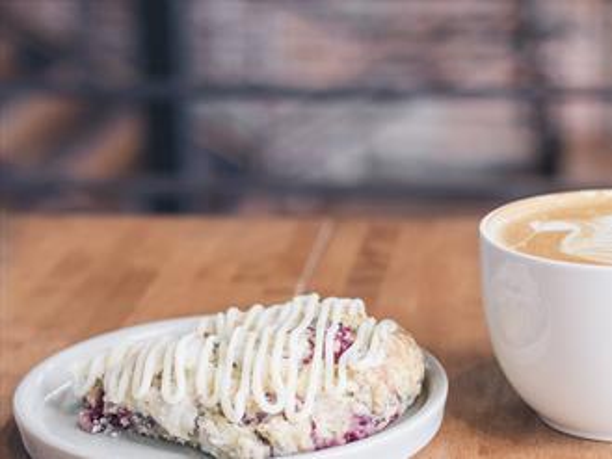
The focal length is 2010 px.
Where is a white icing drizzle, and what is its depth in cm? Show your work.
Position in the image: (246, 357)
Opposite edges: (75, 383), (395, 327)
Size in pixels = √((395 - 75)² + (383 - 327)²) = 325 px
Real size ≈ 11.5 cm
Distance = focal length · real size / size in pixels = 2010 · 11.5 / 325 = 71.1 cm
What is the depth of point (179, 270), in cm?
101.1
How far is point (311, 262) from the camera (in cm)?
102.1
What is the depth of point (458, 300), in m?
0.95
